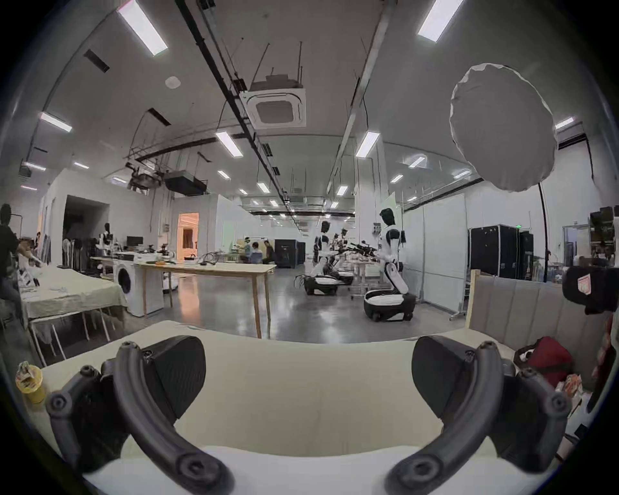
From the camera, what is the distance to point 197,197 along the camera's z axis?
6.36 metres

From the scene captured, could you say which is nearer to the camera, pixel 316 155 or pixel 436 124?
pixel 436 124

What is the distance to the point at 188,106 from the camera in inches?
142.06

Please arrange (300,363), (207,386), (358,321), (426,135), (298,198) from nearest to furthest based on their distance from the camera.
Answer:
(207,386)
(300,363)
(358,321)
(426,135)
(298,198)

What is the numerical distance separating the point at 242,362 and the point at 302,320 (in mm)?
1830

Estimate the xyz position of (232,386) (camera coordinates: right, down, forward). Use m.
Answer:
(-0.271, 0.487, 0.489)

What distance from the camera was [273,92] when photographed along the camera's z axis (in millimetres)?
2091

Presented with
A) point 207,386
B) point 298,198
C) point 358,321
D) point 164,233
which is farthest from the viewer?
point 298,198

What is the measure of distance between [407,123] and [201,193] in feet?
26.19

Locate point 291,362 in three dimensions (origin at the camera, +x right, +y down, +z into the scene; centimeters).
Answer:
(-8.0, 49.7, 69.2)

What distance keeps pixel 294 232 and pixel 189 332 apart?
7910 mm

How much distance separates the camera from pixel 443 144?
198.49 inches

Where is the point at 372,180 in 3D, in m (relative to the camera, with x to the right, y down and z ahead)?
(2.130, -2.306, 5.728)

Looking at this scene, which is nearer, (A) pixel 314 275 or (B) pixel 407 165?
(A) pixel 314 275

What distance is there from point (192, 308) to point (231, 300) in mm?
825

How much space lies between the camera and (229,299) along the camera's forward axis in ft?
10.52

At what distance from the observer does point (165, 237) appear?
233.12 inches

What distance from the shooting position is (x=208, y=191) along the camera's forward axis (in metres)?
7.17

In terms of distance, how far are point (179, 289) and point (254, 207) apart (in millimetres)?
6063

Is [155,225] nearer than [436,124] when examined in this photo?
No

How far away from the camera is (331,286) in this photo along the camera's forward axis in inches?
143.21

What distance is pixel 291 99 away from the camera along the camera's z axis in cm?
225.4

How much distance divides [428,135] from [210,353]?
25.349 ft
